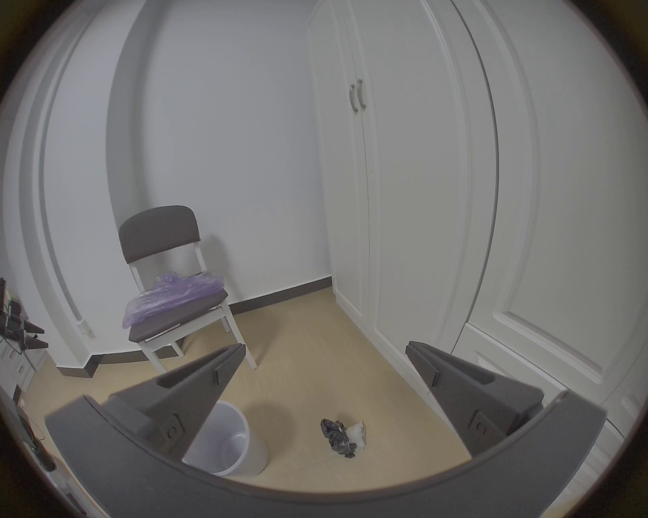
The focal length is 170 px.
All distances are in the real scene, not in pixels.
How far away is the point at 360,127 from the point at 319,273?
1.00 metres

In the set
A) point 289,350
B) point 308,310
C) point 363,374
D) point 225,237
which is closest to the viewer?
point 363,374

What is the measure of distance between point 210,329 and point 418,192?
4.324 feet

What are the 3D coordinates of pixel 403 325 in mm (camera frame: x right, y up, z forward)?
(276, -230, 555)

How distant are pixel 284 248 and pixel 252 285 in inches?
13.29

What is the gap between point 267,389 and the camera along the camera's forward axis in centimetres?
63.1

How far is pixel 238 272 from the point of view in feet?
3.49

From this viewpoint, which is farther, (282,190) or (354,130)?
(282,190)

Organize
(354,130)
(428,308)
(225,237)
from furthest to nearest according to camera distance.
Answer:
(225,237) > (354,130) > (428,308)

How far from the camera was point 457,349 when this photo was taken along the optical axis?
0.35 metres

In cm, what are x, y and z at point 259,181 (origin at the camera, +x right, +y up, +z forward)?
(-38.3, 45.7, 94.6)

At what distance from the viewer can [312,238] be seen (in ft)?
3.92

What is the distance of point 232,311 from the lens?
1115 millimetres

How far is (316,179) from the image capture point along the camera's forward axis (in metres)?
1.08

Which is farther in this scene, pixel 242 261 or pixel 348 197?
pixel 242 261

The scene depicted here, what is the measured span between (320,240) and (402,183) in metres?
0.84

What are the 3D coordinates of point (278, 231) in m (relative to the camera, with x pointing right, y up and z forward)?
(-0.287, 0.180, 1.091)

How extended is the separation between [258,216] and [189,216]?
0.40 m

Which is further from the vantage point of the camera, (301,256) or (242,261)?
(301,256)

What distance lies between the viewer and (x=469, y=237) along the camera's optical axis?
28.9 centimetres

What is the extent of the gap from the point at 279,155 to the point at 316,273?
2.755ft

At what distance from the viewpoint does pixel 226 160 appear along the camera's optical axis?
833mm

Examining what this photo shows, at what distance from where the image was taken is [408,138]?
1.157 ft
